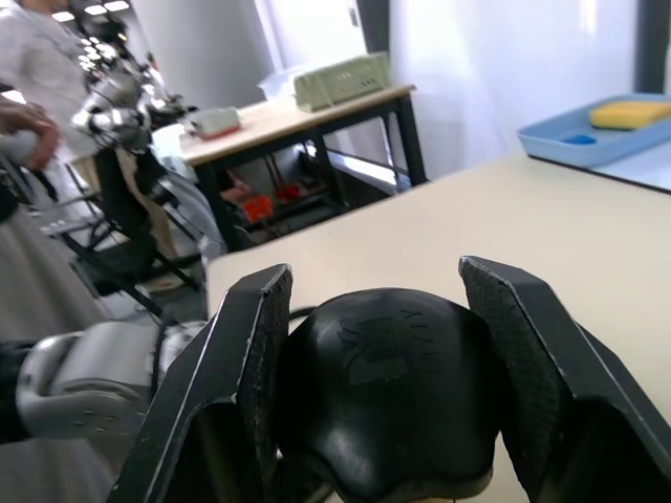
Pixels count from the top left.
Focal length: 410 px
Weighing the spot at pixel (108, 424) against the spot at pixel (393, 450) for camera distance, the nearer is the spot at pixel (393, 450).
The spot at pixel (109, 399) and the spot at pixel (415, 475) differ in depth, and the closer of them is the spot at pixel (415, 475).
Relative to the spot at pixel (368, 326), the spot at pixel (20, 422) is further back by sixteen centimetres.
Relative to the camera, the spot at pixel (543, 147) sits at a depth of sixty-two centimetres.
